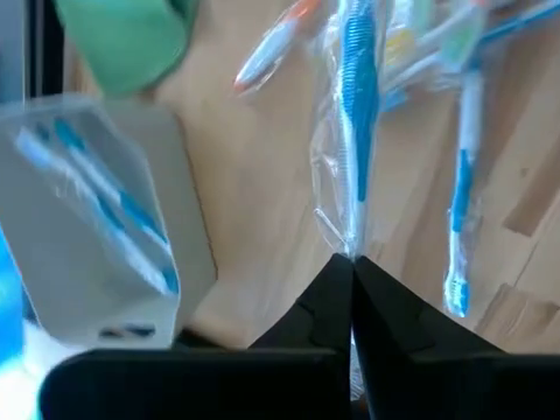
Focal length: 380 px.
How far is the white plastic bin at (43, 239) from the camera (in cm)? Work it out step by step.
Physical size ≈ 15.2 cm
Opposite edges: (8, 245), (196, 198)
Size in pixels = sqrt((196 - 8)^2 + (245 - 198)^2) = 194 px
Distance = focal length * physical size / size in pixels = 380 * 15.2 / 194 = 29.8 cm
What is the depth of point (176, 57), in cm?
29.1
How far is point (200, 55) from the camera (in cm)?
28.9
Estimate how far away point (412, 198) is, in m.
0.277
